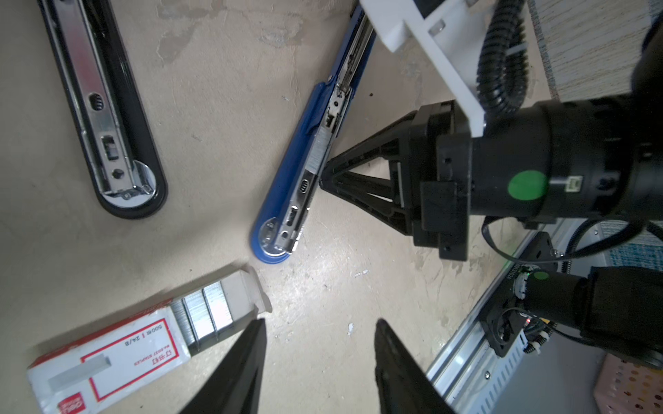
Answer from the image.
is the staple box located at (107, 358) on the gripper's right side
No.
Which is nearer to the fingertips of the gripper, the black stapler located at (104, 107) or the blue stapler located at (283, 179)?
The blue stapler.
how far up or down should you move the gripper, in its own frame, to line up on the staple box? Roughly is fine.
0.05 meters down.
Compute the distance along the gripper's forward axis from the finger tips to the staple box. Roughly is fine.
0.02 meters.
